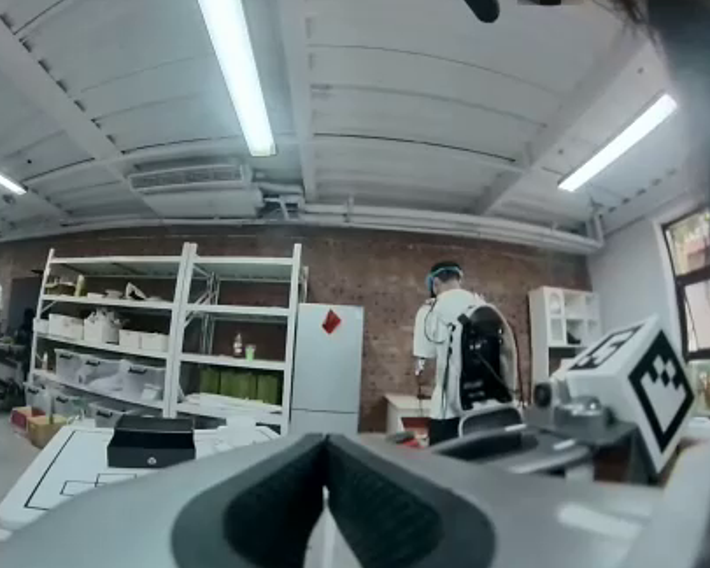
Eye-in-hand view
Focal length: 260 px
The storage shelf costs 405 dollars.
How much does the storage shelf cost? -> 405 dollars
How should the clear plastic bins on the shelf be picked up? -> Grip a bin firmly on both sides and keep it level while sliding it off the shelf.
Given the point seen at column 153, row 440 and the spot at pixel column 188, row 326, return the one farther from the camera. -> The spot at pixel column 188, row 326
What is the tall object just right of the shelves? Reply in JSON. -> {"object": "refrigerator"}
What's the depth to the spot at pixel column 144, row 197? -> 2.27 meters
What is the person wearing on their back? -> A black backpack
